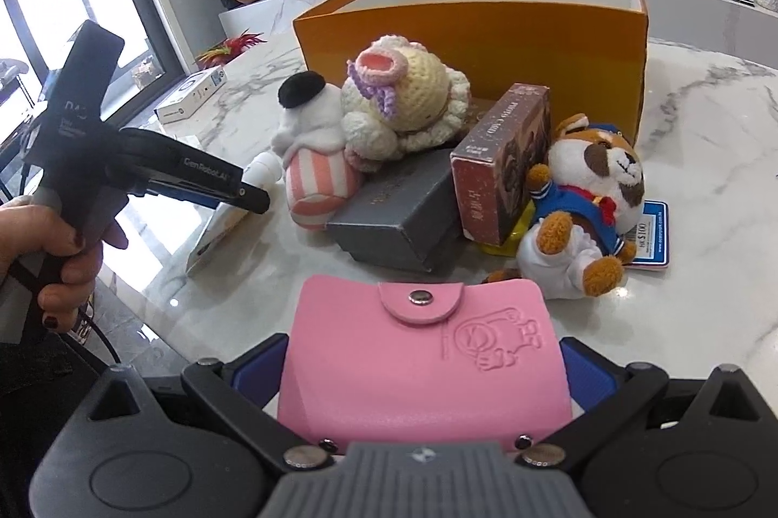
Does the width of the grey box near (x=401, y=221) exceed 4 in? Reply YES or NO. NO.
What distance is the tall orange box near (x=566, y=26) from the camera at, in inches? 9
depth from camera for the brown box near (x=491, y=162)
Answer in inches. 7
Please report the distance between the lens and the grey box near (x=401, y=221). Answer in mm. 199
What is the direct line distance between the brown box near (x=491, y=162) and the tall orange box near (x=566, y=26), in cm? 13
